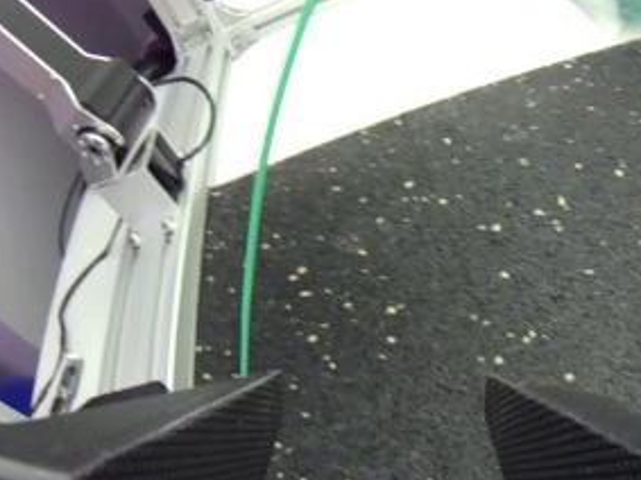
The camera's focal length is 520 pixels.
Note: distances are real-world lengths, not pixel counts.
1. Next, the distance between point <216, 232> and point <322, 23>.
38.6 cm
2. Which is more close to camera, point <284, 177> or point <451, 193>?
point <451, 193>
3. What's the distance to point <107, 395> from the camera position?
35.3 cm
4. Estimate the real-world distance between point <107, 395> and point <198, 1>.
57.4 cm
